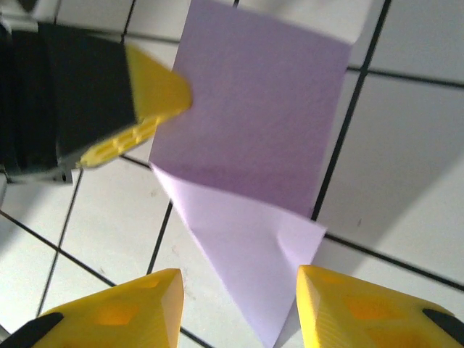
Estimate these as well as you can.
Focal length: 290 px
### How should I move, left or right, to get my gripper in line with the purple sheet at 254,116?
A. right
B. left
A

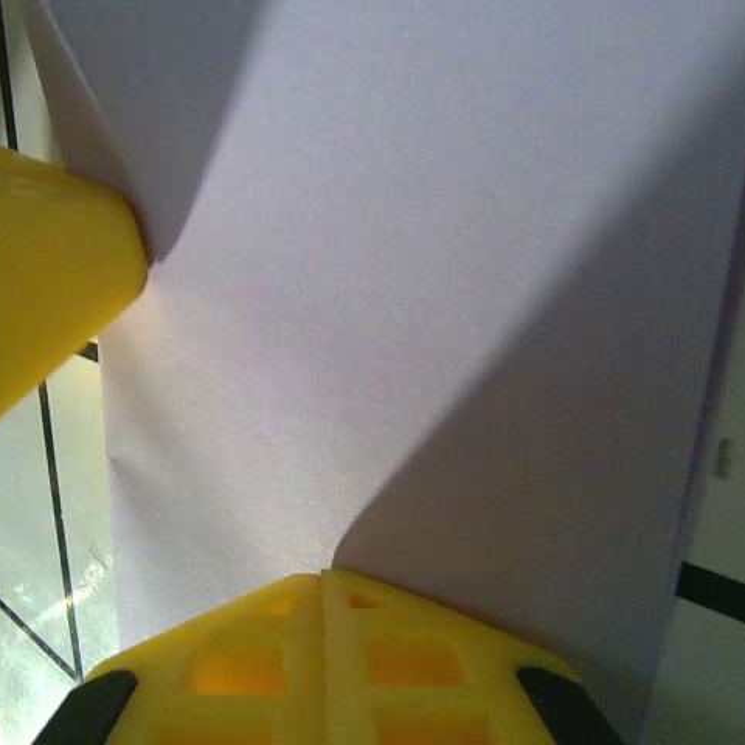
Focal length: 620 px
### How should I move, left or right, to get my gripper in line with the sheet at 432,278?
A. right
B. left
A

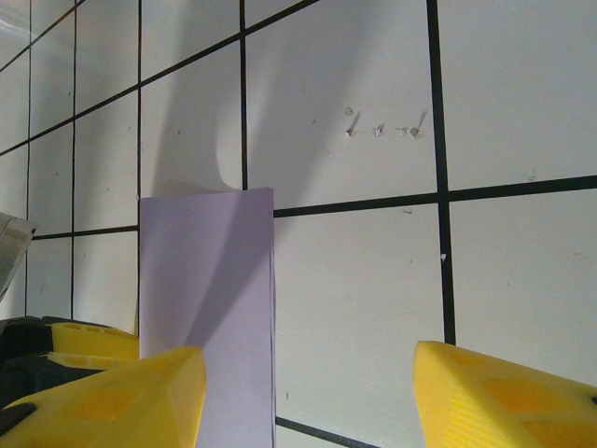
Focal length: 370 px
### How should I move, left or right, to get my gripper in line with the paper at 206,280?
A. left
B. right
A

